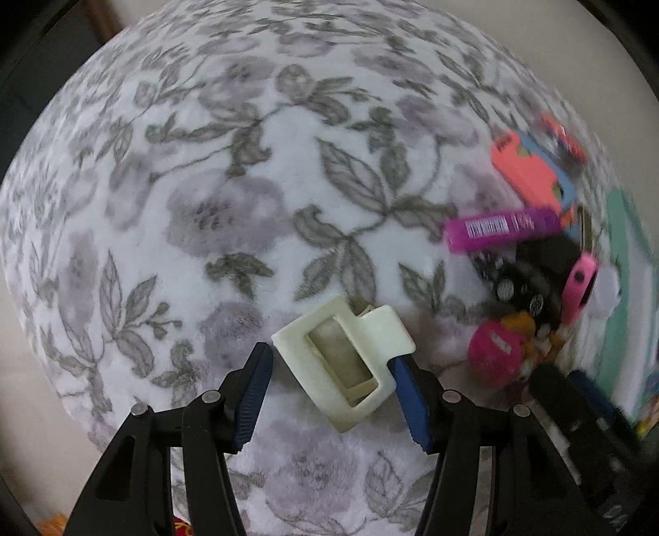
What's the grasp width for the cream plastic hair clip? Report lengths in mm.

I'd estimate 46 millimetres.

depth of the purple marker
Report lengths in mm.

121 millimetres from the camera.

